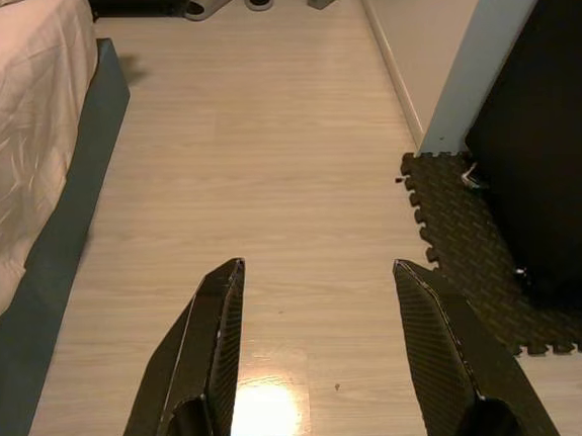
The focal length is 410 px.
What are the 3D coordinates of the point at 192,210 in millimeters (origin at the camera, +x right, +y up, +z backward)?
(-248, 17, -1053)

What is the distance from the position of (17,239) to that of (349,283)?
65.3cm

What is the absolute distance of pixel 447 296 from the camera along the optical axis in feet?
0.292

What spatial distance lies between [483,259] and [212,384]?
3.274ft

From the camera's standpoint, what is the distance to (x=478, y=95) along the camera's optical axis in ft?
3.280

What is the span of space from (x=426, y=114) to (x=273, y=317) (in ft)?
2.140

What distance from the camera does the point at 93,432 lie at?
76.2 centimetres

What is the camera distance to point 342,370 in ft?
2.720

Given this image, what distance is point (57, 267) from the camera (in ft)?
2.817

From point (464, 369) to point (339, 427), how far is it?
784 mm

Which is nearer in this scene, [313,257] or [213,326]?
[213,326]

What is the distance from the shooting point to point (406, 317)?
0.343ft

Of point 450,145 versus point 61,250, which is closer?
point 61,250

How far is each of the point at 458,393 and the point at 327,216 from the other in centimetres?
98.2

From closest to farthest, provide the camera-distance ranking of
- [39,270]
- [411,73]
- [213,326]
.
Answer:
[213,326], [39,270], [411,73]

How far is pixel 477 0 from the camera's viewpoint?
83.0 cm

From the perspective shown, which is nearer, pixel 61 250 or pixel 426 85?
pixel 61 250

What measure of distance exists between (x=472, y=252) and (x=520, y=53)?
1.431 feet

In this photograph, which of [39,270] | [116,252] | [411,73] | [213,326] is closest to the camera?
[213,326]

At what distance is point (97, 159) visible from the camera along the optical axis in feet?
3.525

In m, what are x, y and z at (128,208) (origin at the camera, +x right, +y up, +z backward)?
(-0.413, 0.022, -1.054)

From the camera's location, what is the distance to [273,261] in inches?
38.14

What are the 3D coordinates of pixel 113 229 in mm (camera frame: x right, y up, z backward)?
(-432, -28, -1016)
